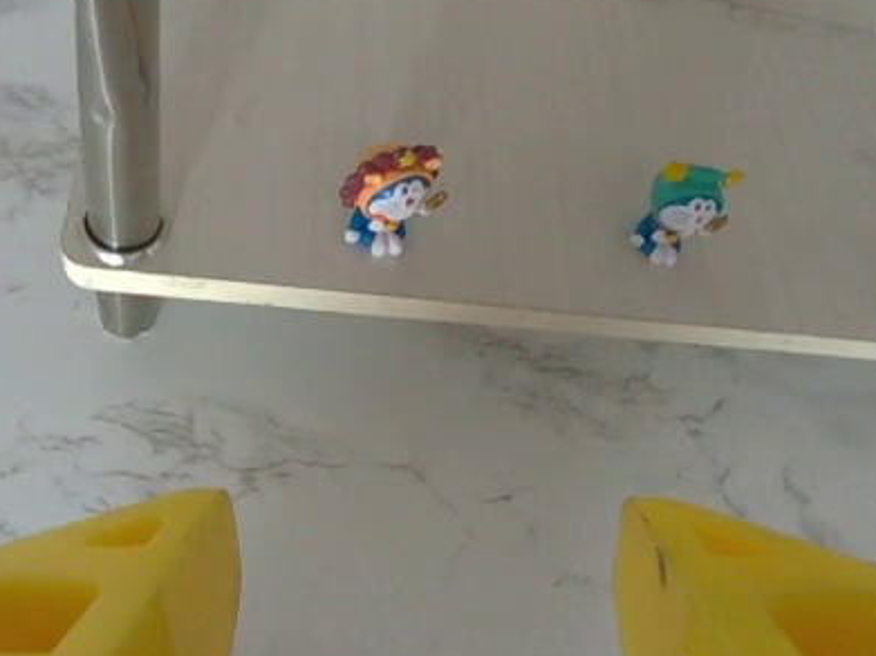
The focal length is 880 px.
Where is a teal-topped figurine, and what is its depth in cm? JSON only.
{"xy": [686, 193], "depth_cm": 34.1}
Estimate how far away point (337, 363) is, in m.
0.380
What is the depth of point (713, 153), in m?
0.418
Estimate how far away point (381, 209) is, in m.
0.313
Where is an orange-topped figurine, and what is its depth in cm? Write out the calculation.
Location: (388, 191)
Endpoints: (349, 242), (433, 145)
Size in the image = sqrt((433 - 349)^2 + (242 - 145)^2) = 128 px
Real size: about 4.9 cm
Distance = focal length * real size / size in the image = 880 * 4.9 / 128 = 33.7 cm
